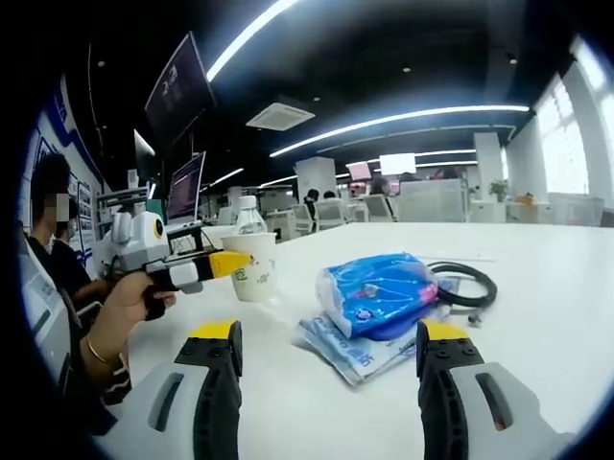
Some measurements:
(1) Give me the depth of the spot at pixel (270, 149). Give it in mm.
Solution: 4819 mm.
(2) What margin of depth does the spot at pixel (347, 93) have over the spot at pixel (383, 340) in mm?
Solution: 2721 mm.
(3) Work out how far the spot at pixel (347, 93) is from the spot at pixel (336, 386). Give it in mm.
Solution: 3807 mm.
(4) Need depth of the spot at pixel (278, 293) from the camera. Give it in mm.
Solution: 352 mm.
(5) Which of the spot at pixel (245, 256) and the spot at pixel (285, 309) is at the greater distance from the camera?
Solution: The spot at pixel (285, 309).
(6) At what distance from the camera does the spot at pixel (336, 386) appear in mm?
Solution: 140 mm.
